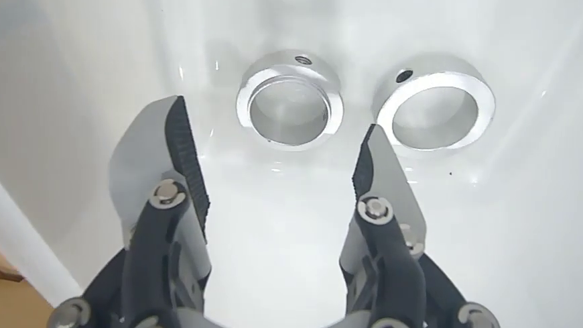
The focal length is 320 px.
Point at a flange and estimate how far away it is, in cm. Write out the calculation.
Pixel: (289, 97)
Edge pixels: (236, 100), (341, 100)
Span in the image = 341 − 236 = 105 px
True span ≈ 4.6 cm
Depth = focal length × true span / span in the image = 320 × 4.6 / 105 = 14.0 cm
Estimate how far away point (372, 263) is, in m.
0.075
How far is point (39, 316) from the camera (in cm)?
31.6
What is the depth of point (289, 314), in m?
0.325
